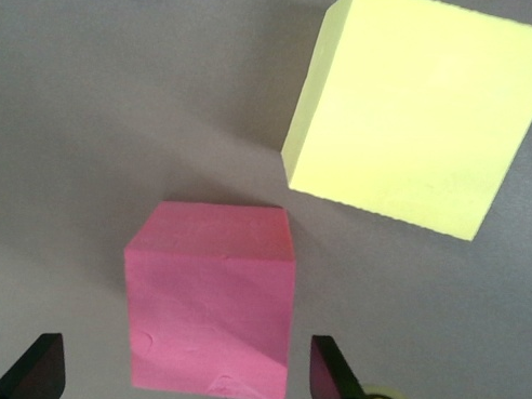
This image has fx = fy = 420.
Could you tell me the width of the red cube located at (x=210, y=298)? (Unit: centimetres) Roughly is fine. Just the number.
6
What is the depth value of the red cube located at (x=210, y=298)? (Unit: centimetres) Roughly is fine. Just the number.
15
